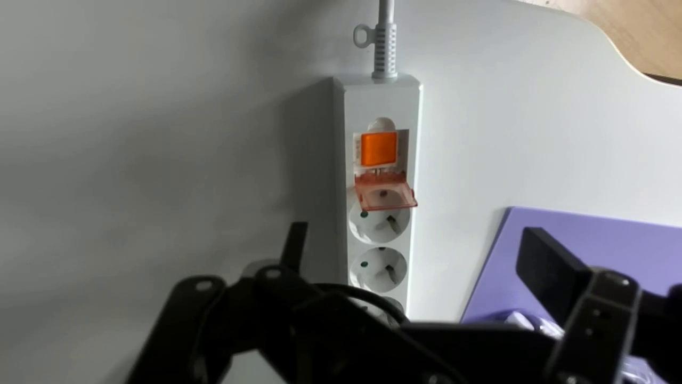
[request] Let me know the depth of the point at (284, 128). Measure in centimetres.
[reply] 26.6
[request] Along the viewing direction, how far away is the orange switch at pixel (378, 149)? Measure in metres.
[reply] 0.239
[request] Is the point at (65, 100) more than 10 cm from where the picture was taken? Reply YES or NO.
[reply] YES
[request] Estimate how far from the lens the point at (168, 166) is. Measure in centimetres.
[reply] 26.6
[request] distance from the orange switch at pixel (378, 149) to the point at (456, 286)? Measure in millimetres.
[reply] 172
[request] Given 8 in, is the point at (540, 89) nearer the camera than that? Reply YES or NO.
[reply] NO
